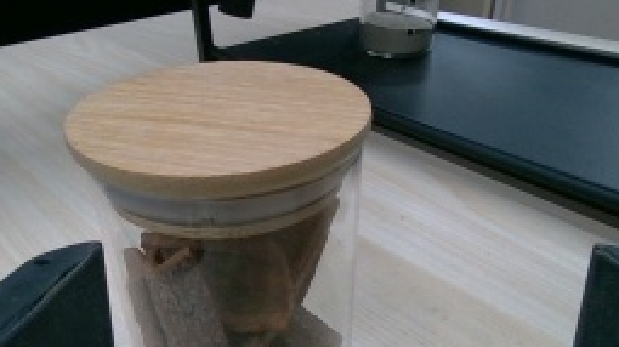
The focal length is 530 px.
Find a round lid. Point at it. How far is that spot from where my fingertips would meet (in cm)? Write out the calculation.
Where the fingertips would meet: at (334, 259), depth ≈ 11.2 cm
Round lid: at (209, 129), depth ≈ 11.0 cm
Ahead = object depth − fingertip depth = 11.0 − 11.2 = -0.2 cm
Right of the fingertips ≈ -2.6 cm
Down from the fingertips ≈ -2.7 cm
Distance = √(ahead² + right² + down²) = √((-0.2)² + (-2.6)² + (-2.7)²) = 3.8 cm
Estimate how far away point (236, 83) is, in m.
0.133
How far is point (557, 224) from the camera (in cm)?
23.3
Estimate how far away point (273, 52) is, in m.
0.425
